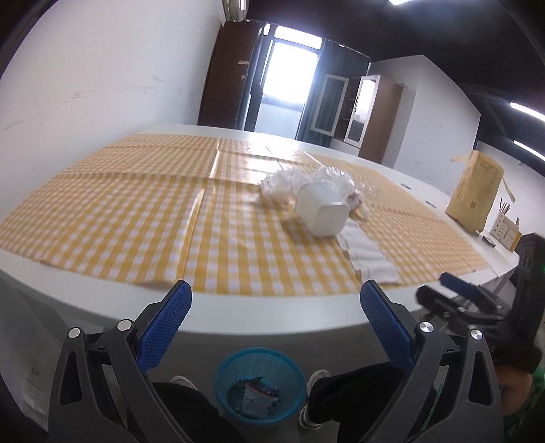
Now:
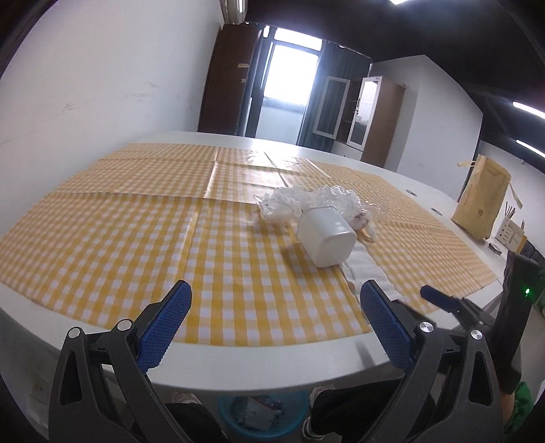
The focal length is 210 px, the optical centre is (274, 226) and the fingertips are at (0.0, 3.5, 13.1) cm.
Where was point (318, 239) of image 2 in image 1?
[315, 209]
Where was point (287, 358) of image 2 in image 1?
[287, 308]
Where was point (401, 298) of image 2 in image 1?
[393, 268]
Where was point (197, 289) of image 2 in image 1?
[204, 249]
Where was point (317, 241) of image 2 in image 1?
[314, 212]
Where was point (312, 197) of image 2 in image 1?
[310, 177]
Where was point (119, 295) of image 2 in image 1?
[130, 253]
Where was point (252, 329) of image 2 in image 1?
[256, 281]
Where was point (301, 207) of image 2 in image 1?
[299, 184]
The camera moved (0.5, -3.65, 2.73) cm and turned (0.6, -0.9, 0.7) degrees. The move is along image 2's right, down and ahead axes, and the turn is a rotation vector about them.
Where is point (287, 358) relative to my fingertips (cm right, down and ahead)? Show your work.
Match in image 1: (287, 308)
Lens distortion: too large to triangulate
Depth ≈ 15.4 cm
Right of the camera ≈ 1.1 cm
Down from the camera ≈ 11.3 cm
Offset = (right, down, depth) - fingertips = (1.1, 11.3, 15.4) - (0.0, 3.5, 13.1) = (1.1, 7.8, 2.3) cm
Between the fingers? no
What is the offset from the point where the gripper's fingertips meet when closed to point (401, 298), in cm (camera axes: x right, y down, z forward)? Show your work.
Match in image 1: (393, 268)
Lens distortion: too large to triangulate
Depth ≈ 24.1 cm
Right of the camera ≈ 17.7 cm
Down from the camera ≈ 10.1 cm
Offset = (right, down, depth) - fingertips = (17.7, 10.1, 24.1) - (0.0, 3.5, 13.1) = (17.7, 6.6, 11.0) cm
Between the fingers? no
